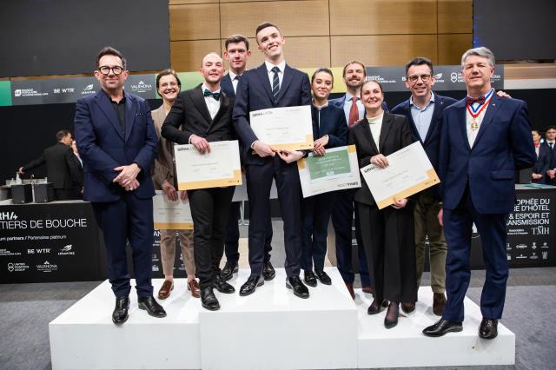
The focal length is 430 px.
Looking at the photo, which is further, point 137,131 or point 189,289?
point 189,289

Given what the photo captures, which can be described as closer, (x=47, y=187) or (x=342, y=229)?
(x=342, y=229)

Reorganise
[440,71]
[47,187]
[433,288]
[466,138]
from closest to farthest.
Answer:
[466,138] → [433,288] → [47,187] → [440,71]

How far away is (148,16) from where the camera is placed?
654cm

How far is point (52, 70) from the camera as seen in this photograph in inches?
267

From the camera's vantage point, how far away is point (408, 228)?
2.52 metres

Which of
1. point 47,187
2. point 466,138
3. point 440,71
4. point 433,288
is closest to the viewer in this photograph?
point 466,138

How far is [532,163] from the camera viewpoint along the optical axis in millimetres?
2209

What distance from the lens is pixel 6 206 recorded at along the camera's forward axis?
4391 millimetres

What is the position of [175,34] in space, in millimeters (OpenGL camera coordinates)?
(-1876, 2747, -7762)

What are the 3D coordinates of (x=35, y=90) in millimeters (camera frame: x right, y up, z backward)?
(-4002, 1554, -7020)

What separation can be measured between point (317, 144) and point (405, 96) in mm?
5953

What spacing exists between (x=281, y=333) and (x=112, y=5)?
612 cm

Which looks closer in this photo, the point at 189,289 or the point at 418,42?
the point at 189,289

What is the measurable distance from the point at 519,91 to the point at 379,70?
3392 mm

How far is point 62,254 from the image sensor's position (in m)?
4.46

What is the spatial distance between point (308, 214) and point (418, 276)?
800 millimetres

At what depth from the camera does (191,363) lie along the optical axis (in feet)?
8.05

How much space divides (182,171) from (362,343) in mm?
1424

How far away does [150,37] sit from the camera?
6.57 metres

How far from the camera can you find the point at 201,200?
2.50m

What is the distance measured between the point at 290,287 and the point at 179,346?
29.2 inches

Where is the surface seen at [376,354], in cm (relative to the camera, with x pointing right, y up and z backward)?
(56, -96, -241)
